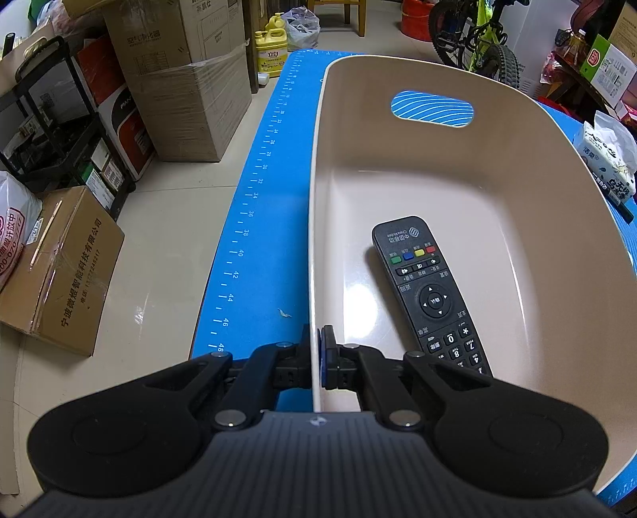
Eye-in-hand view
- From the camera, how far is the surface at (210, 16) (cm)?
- 55.5 centimetres.
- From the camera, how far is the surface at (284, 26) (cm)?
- 116.4 centimetres.
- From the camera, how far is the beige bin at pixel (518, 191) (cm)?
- 23.9 centimetres.
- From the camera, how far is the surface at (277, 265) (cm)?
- 23.8 centimetres.
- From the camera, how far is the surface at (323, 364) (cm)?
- 9.8 centimetres.
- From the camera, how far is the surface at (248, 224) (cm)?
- 25.6 centimetres.
